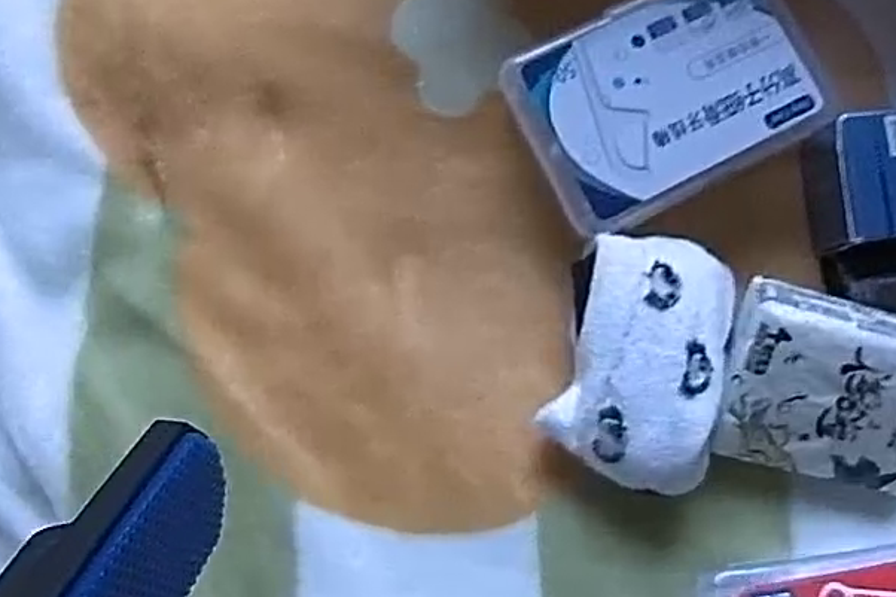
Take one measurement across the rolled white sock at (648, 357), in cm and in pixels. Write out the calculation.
Actual span ≈ 7.0 cm
Opposite edges: (610, 481), (686, 239)
Apparent span = √((686 − 610)² + (481 − 239)²) = 254 px
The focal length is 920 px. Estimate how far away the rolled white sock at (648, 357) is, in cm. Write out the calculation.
Depth = focal length × actual span / apparent span = 920 × 7.0 / 254 = 25.4 cm
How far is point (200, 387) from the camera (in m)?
0.263
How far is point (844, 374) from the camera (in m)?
0.249
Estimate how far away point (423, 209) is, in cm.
27.9
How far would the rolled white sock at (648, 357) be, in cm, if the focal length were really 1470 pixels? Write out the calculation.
Depth = focal length × actual span / apparent span = 1470 × 7.0 / 254 = 40.5 cm
